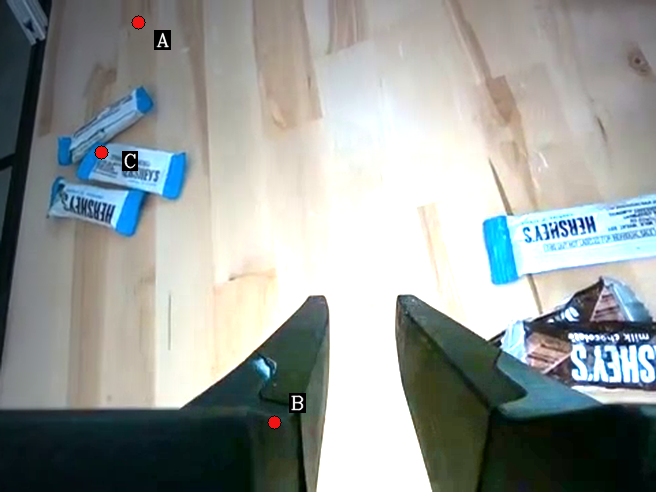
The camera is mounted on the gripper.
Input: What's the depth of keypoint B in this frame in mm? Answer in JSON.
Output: {"value_mm": 42}
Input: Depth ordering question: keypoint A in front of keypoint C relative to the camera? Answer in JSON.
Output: {"value": false}
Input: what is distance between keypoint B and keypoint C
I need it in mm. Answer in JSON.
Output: {"value_mm": 351}
